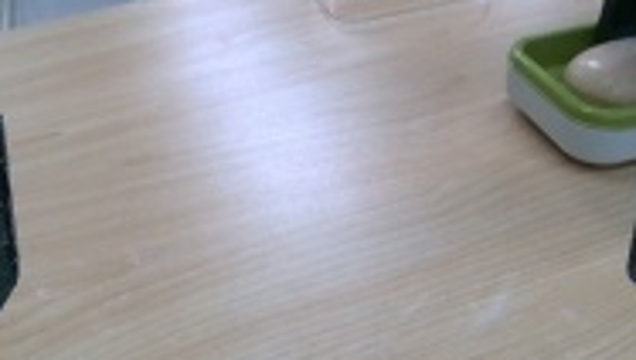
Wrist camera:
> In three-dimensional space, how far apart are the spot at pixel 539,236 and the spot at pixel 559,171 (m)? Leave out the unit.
0.051
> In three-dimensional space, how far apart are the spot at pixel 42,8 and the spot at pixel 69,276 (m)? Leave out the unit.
1.992
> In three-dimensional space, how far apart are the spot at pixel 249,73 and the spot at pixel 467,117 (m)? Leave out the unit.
0.152
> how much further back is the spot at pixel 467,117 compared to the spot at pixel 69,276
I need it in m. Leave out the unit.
0.078
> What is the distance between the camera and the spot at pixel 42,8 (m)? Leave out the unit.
2.126
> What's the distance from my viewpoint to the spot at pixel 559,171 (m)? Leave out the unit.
0.384
